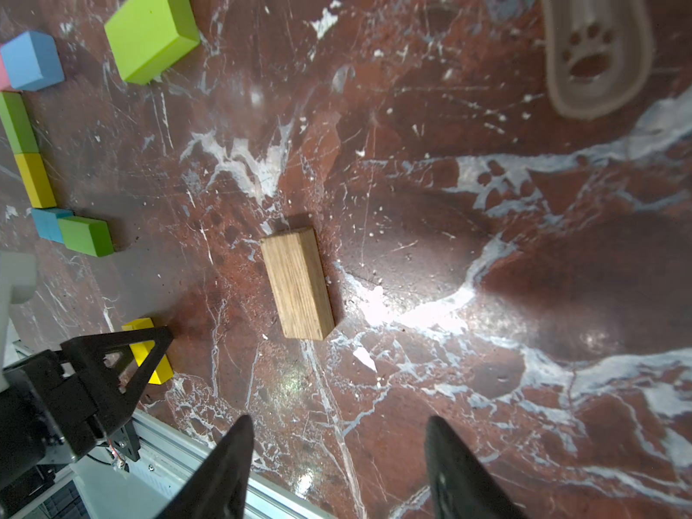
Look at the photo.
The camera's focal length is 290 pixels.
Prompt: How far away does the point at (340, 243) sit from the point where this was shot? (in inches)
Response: 6.3 in

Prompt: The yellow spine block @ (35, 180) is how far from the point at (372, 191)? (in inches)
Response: 14.1 in

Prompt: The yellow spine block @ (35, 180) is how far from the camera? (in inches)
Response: 11.2 in

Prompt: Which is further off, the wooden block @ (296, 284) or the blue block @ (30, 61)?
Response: The blue block

